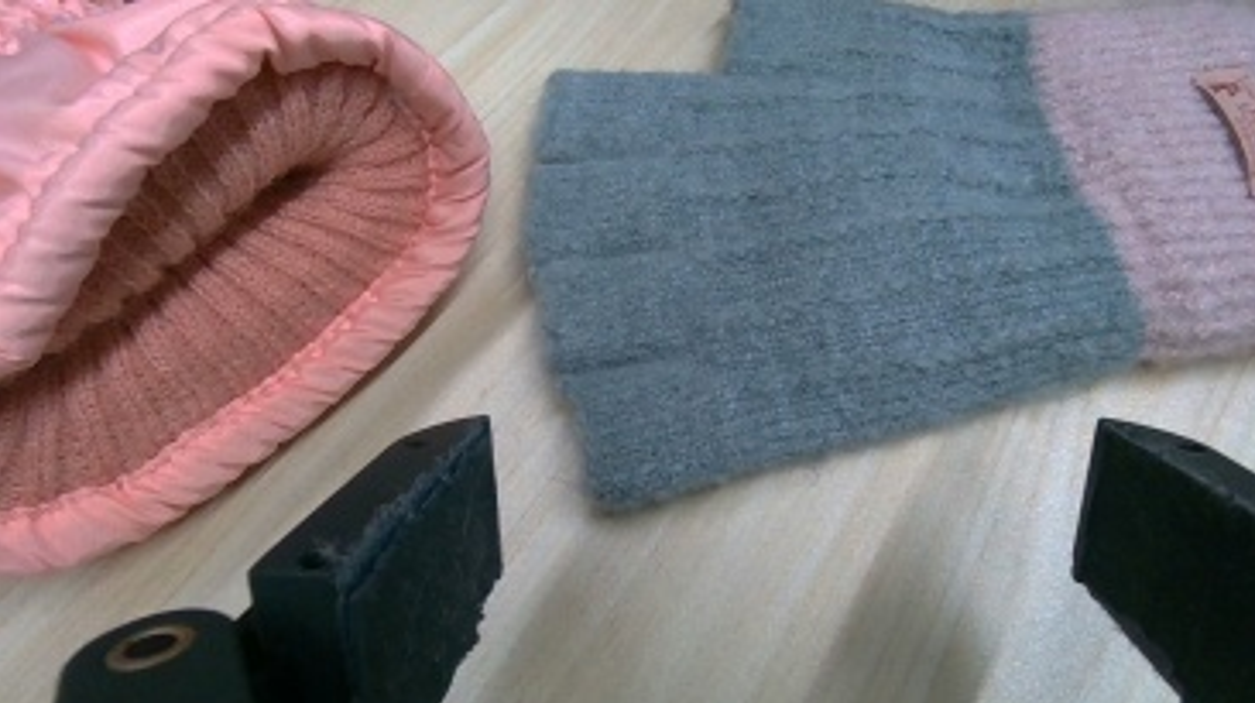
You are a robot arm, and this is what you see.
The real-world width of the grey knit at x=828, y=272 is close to 11 cm.
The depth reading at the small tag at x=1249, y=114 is 15 cm.
